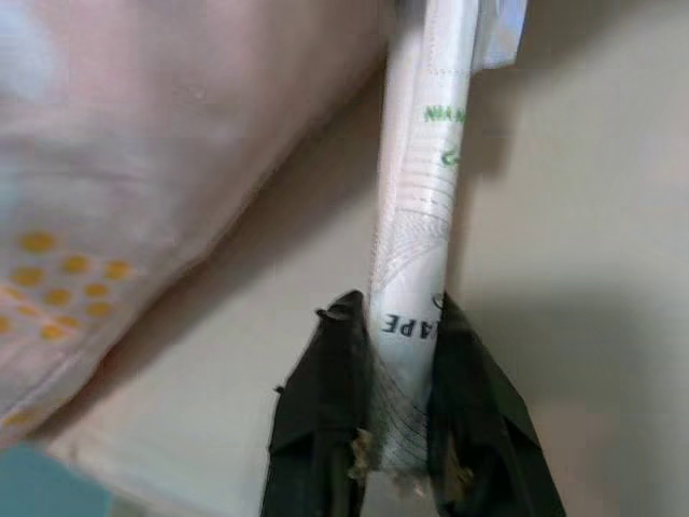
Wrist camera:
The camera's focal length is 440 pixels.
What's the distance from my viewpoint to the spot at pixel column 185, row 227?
About 12.3cm
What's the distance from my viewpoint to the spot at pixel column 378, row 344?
About 8.4cm
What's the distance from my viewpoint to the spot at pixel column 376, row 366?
About 8.4cm
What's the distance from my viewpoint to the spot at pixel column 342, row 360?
About 7.7cm
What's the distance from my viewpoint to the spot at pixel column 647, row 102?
About 10.0cm
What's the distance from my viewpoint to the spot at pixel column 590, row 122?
About 10.2cm
